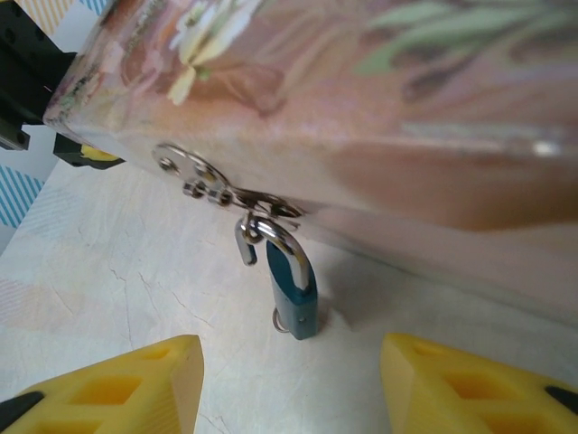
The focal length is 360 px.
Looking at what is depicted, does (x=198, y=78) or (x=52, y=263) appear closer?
(x=198, y=78)

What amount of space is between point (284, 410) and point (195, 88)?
0.11m

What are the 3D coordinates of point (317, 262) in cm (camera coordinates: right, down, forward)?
(1.3, 1.7, 13.7)

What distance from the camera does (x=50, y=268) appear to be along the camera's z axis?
1.126ft

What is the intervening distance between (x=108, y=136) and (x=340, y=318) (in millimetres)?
91

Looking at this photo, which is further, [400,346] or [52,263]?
[52,263]

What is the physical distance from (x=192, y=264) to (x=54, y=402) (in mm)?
130

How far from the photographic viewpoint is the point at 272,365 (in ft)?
0.43

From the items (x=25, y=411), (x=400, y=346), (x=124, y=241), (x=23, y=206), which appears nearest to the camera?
(x=25, y=411)

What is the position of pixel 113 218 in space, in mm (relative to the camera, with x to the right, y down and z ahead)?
(-140, 0, 288)

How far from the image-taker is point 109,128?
0.291 ft

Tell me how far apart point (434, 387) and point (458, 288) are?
1.71 inches

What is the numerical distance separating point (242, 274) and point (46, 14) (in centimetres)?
54.9

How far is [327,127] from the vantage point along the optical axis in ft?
0.16

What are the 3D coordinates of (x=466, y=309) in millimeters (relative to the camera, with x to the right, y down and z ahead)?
(50, 25, 98)

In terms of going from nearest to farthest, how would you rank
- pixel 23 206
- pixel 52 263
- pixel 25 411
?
pixel 25 411 → pixel 52 263 → pixel 23 206

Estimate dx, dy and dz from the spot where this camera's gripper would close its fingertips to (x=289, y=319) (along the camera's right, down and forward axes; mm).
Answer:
(0, -3, 20)

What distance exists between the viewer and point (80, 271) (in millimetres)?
289

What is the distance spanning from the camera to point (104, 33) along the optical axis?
128mm

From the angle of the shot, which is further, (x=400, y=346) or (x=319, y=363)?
(x=319, y=363)

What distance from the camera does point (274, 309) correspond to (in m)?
0.14

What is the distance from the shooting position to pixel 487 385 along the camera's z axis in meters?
0.07

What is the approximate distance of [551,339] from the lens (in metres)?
0.08

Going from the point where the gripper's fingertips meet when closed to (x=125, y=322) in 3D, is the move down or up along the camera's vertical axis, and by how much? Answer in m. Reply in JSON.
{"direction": "down", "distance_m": 0.028}

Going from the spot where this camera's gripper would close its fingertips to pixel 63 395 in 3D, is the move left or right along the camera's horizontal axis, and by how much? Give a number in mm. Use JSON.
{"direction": "left", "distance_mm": 42}

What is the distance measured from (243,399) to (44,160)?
0.57 m

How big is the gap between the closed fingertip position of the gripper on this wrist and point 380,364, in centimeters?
2.5
